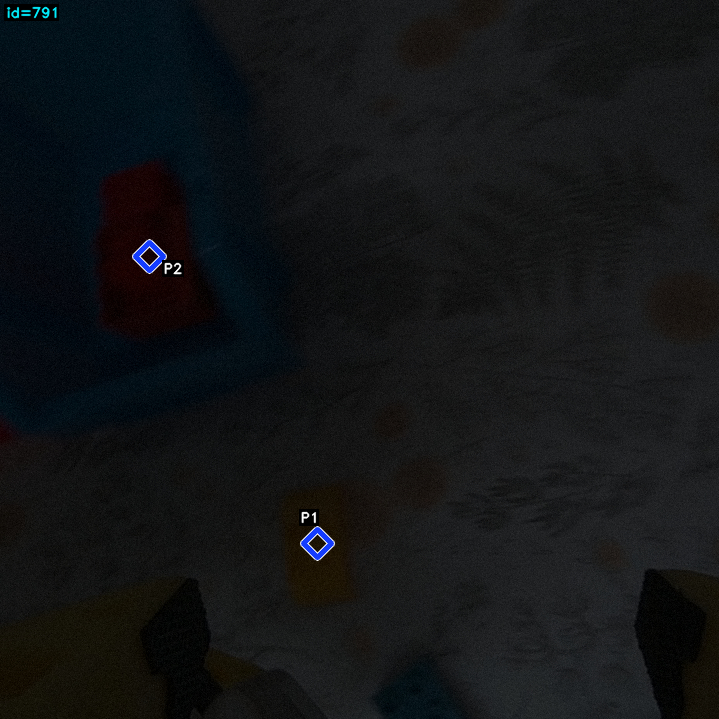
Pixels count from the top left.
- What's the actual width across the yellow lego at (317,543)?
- Around 3.6 centimetres
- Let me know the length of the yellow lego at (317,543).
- Around 6.3 centimetres
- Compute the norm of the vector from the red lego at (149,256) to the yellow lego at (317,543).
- Around 19.1 centimetres
